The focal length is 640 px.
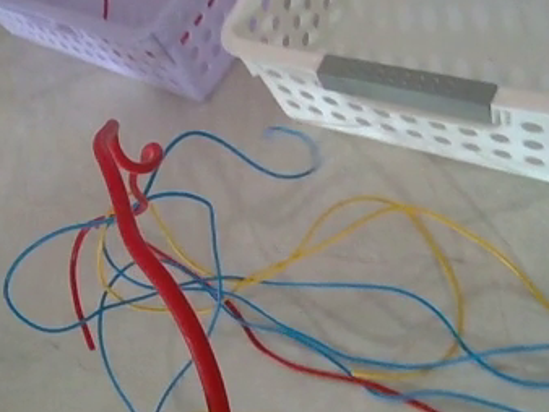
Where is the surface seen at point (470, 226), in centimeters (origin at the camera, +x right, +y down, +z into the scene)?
(9.7, 1.0, 32.7)

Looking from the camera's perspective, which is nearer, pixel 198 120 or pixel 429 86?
pixel 429 86

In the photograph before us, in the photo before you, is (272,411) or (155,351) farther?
(155,351)

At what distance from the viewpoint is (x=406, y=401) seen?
0.30 metres

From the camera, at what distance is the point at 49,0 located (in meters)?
0.55

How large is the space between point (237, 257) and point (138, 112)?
14.6 cm

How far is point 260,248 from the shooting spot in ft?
1.18

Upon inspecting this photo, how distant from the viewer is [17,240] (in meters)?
0.43

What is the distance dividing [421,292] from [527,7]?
7.02 inches

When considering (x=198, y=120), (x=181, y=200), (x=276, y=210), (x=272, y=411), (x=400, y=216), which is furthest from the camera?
(x=198, y=120)

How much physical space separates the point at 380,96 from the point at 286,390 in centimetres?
14.9

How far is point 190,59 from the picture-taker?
39.4 centimetres

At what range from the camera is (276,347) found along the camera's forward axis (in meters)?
0.33

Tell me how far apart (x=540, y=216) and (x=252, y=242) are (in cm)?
14.8

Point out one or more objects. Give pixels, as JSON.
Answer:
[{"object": "red cable", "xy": [184, 305]}]

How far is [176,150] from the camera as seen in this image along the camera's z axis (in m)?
0.42

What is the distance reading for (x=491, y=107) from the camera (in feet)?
0.85

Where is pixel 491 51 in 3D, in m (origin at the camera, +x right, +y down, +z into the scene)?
(0.120, -0.087, 0.368)
